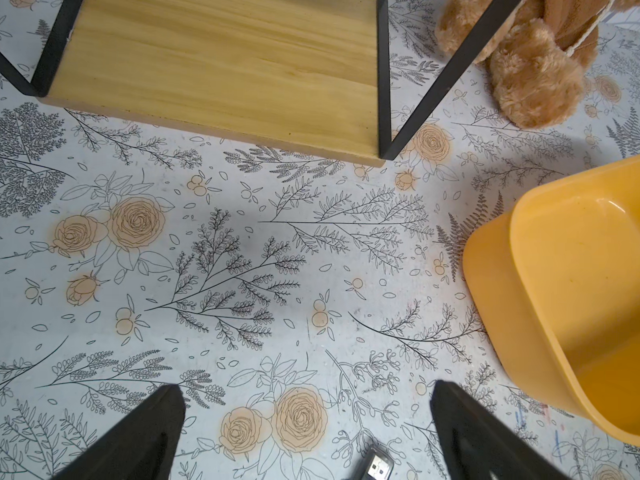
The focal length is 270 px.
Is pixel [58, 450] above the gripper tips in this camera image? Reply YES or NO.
NO.
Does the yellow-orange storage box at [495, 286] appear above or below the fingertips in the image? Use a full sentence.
The yellow-orange storage box at [495, 286] appears above the fingertips in the image.
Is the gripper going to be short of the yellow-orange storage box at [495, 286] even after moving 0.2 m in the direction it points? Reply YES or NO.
NO
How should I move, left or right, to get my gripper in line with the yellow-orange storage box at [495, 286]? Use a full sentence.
To line up with the yellow-orange storage box at [495, 286], the gripper must shift right.
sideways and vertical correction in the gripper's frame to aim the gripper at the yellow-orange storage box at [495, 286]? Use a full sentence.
To line the gripper up with the yellow-orange storage box at [495, 286] in its own frame, it should move 0.145 m right and 0.031 m down.
